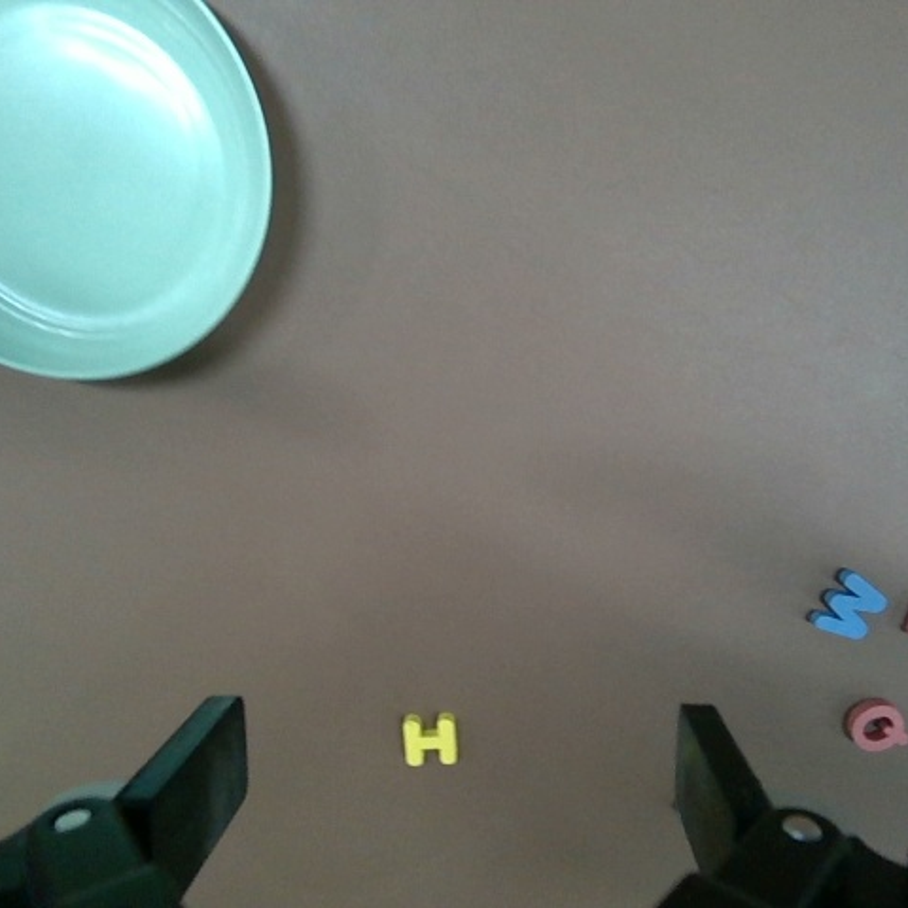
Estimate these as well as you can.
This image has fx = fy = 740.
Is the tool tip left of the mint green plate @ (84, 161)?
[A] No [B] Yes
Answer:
A
